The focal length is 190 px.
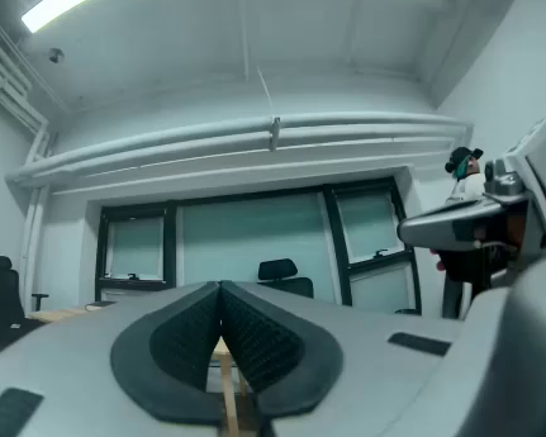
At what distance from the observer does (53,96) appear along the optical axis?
103.0 cm

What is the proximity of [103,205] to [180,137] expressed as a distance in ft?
4.840

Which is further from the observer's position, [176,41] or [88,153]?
[176,41]

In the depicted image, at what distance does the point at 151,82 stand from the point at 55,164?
1.494m

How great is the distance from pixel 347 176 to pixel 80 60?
10.770 ft

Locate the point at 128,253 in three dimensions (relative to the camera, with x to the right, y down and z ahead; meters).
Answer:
(-1.552, 0.443, 1.714)

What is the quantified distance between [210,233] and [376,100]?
8.214ft

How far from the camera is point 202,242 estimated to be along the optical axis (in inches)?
73.74

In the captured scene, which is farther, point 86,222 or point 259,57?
point 259,57

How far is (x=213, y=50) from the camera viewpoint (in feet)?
5.068

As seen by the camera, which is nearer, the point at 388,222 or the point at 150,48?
the point at 150,48

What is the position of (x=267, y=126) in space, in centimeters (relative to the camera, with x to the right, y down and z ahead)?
(-1.4, -65.5, 127.9)

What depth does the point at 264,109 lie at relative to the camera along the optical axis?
1.847 metres

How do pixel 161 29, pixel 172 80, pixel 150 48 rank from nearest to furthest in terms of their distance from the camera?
pixel 161 29 → pixel 150 48 → pixel 172 80

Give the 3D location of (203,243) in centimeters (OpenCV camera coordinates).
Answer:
(-70.2, 27.4, 187.3)

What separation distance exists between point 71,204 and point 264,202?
221.7 cm

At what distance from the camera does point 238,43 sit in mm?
1557

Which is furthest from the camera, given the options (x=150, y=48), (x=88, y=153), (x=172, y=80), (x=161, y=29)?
(x=172, y=80)

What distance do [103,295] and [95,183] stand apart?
129.3 centimetres

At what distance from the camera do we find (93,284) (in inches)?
56.60

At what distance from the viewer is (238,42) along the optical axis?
1.546 metres

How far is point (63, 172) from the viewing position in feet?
3.705

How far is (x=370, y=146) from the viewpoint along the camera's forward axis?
190.3 cm
